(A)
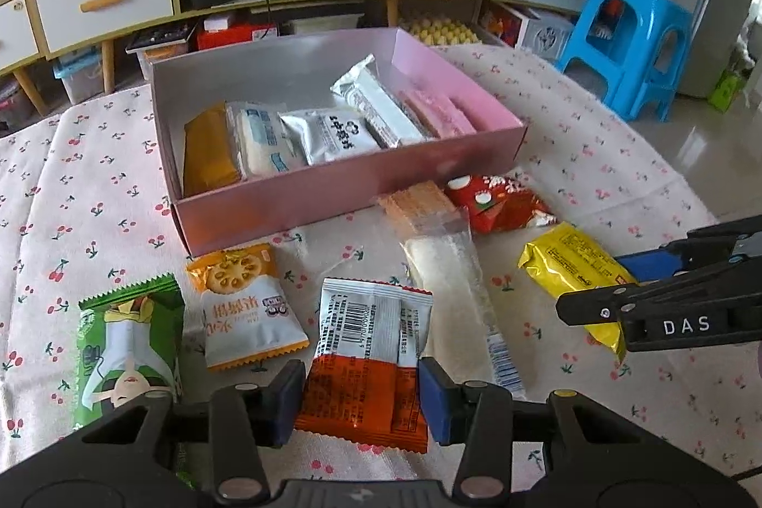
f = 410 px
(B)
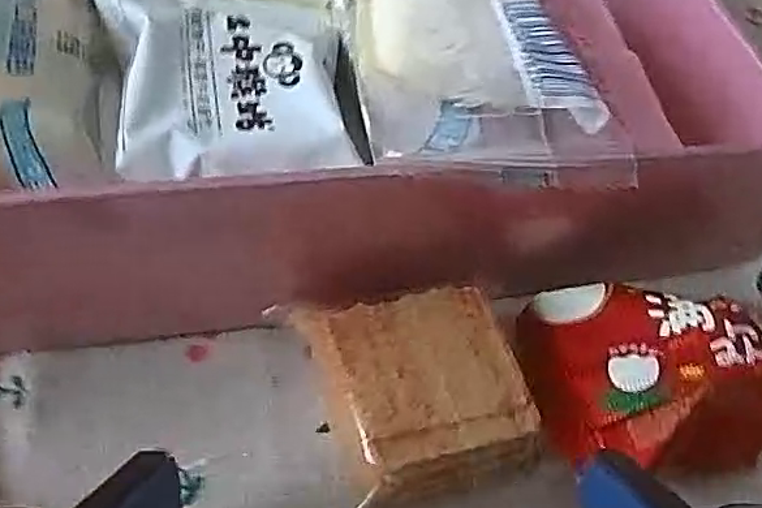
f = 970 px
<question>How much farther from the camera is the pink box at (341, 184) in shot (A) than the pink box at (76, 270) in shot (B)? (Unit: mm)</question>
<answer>70 mm</answer>
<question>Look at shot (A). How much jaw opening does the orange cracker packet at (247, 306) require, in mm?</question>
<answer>43 mm</answer>
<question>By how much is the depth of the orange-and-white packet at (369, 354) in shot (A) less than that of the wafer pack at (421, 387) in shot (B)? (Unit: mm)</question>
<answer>24 mm</answer>
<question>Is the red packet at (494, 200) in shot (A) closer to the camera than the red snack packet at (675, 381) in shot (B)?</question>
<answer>nope</answer>
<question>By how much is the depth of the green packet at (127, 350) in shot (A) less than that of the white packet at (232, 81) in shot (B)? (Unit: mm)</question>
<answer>69 mm</answer>
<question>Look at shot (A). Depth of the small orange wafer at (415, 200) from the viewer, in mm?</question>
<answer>248 mm</answer>
